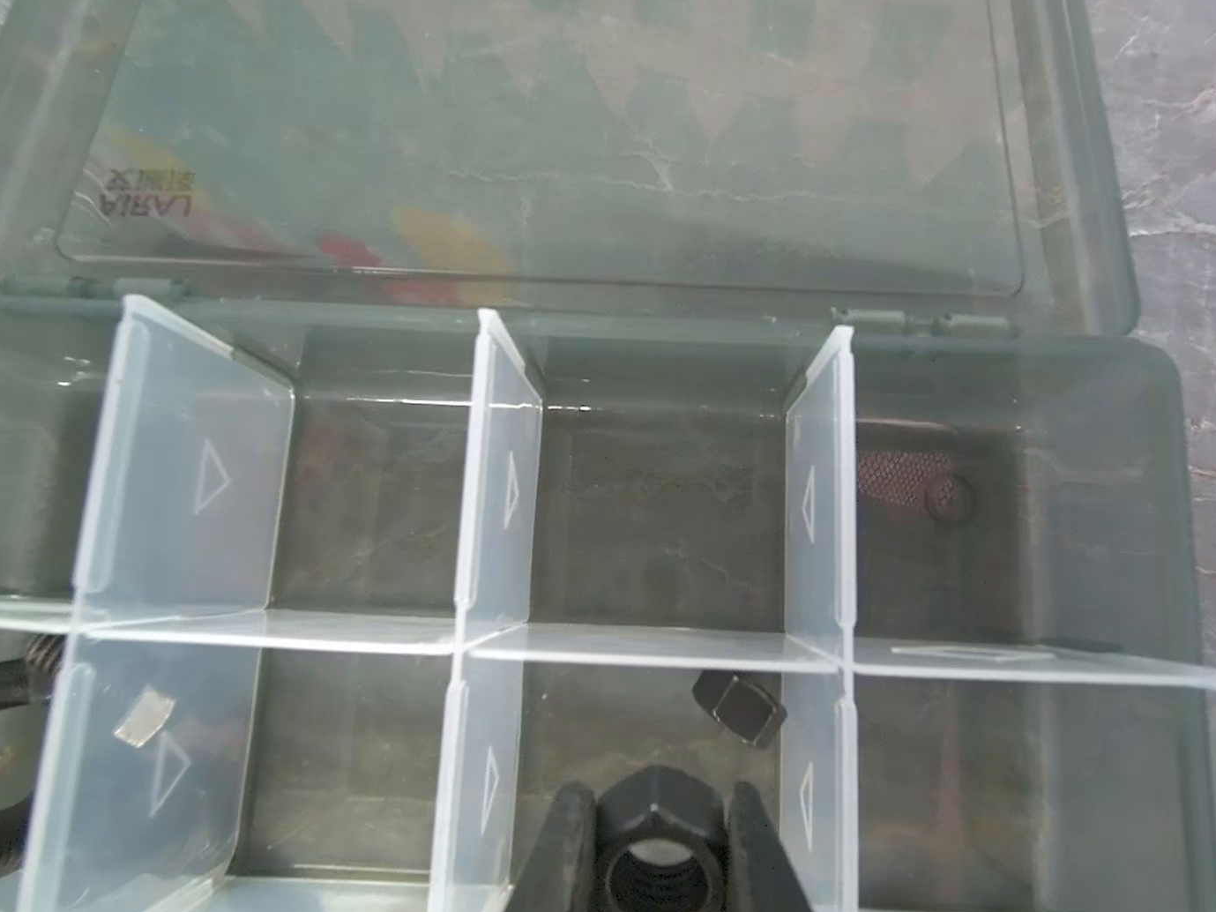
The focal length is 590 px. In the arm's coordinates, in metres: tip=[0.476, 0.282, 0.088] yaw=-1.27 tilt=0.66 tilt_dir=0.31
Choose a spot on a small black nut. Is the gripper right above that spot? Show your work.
Small black nut: at (660, 868)
Going straight down, the gripper lands at: (654, 829)
Offset right in the picture ≈ 0.000 m
Offset up in the picture ≈ -0.002 m
Picture right, in the arm's axes = (cos(yaw), sin(yaw)) = (cos(-1.27), sin(-1.27)) = (0.296, -0.955)
Picture up, in the arm's axes = (-sin(yaw), cos(yaw)) = (0.955, 0.296)
Move = offset right × picture right + offset up × picture up = 0.000 × (0.296, -0.955) + (-0.002) × (0.955, 0.296) = (-0.002, -0.001) m
New position = tip + move = (0.476, 0.282) + (-0.002, -0.001) = (0.474, 0.281) m
Length of the move = √((-0.002)² + (-0.001)²) = 0.002 m
Lined up (within 0.02 m)? 0.002 < 0.02, so yes
